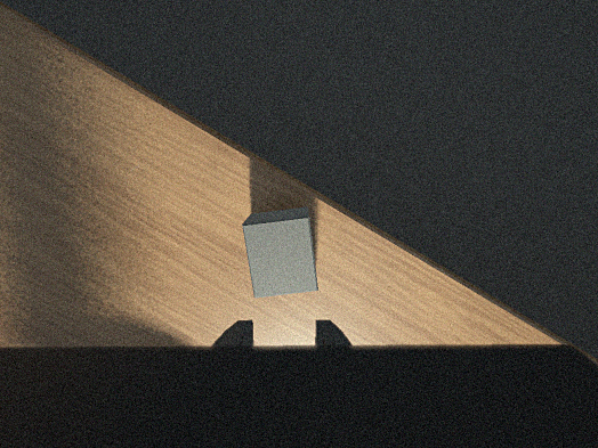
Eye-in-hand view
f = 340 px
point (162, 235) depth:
0.24 m
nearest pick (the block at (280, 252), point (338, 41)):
the block at (280, 252)
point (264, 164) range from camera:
0.23 m
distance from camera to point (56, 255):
0.24 m
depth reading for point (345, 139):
0.89 m
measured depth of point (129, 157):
0.23 m
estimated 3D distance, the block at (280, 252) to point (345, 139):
0.74 m
